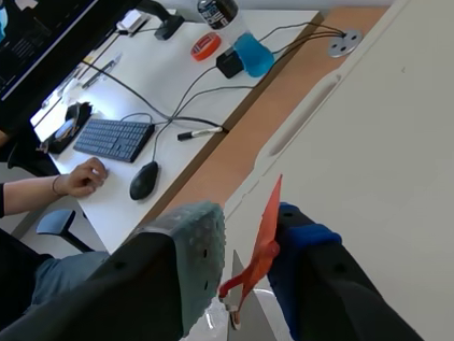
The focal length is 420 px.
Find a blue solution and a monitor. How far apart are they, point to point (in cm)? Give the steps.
Blue solution: pixel (256, 57), depth ≈ 89.5 cm
Monitor: pixel (19, 16), depth ≈ 104.2 cm
Gap across the image ≈ 62.5 cm
Depth gap = 104.2 - 89.5 = 14.7 cm
Distance = √(gap across the image² + depth gap²) = √(62.5² + 14.7²) = 64.2 cm
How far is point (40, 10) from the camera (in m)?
1.056
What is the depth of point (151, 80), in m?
1.253
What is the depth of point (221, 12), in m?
0.806
